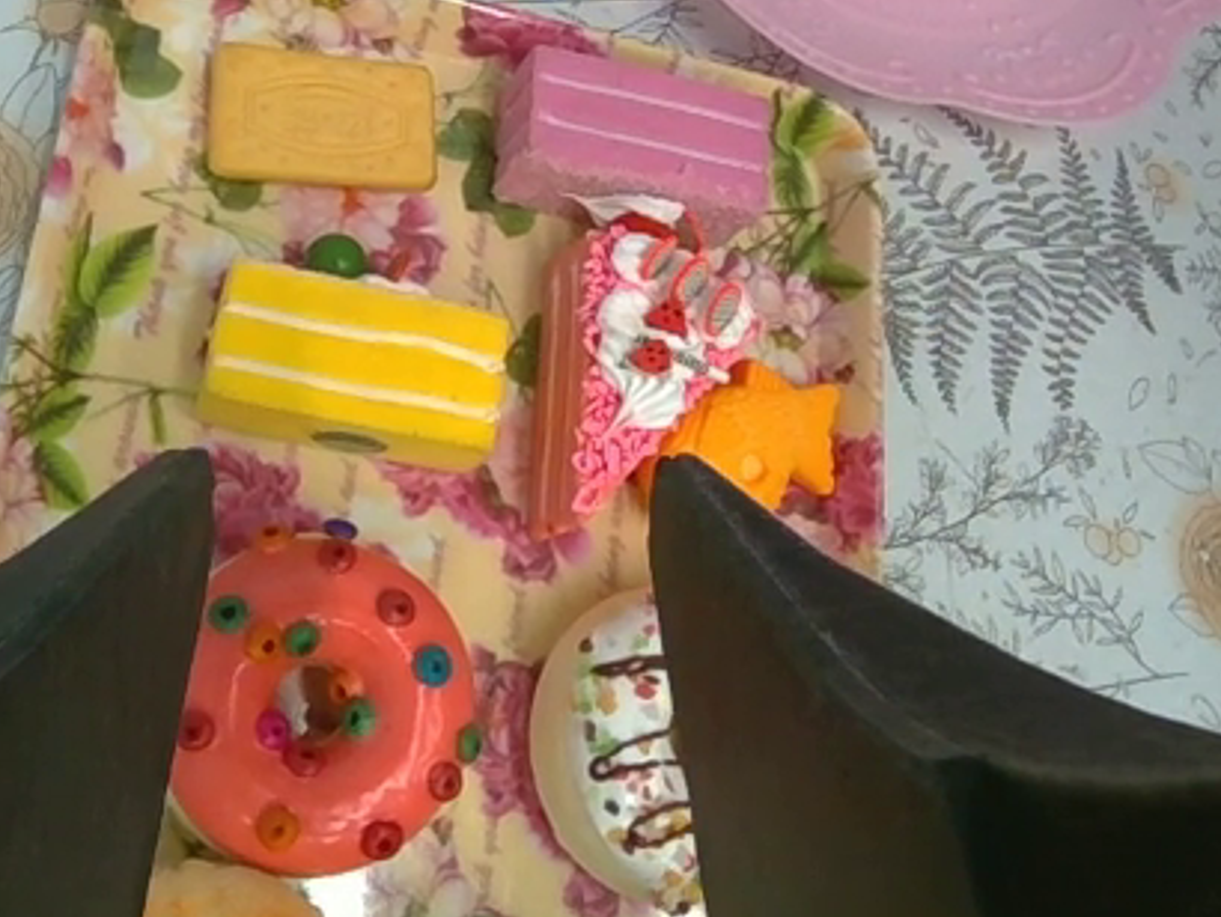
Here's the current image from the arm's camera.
<question>Which side, left or right, should the arm veer to avoid clipping the tray at (34, 397)?</question>
<answer>right</answer>
<question>After swapping the white cake at (620, 710) with the red doughnut, is the red doughnut on the right or left side of the white cake at (620, 710), as seen by the camera?</question>
<answer>right</answer>
<question>Viewed in portrait after a clockwise quarter-turn, does the red doughnut lie toward the bottom or top?</question>
<answer>top</answer>
<question>After rotating the photo 90 degrees clockwise, is the white cake at (620, 710) lower or higher than the yellow cake at (355, 364)?</question>
<answer>lower</answer>
<question>Bucketing x into two bins where bin 0 is the left half, which does the biscuit fall in, column 0 or column 1?</question>
<answer>column 0</answer>
<question>Would a person facing the camera need to reach to their right to get the yellow cake at (355, 364)?</question>
<answer>yes</answer>
